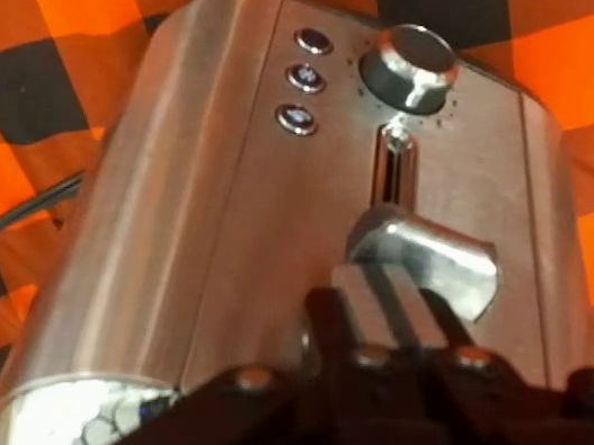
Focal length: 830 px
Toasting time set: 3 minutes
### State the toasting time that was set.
3 minutes

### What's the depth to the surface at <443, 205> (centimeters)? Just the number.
22.4

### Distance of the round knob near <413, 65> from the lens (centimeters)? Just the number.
24.1

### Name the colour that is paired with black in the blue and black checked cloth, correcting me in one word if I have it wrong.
orange

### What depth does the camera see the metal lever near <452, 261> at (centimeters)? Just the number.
17.9

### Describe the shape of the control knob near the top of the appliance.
round, like a short cylinder

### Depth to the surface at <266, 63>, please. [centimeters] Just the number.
23.4

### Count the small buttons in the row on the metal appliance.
three buttons

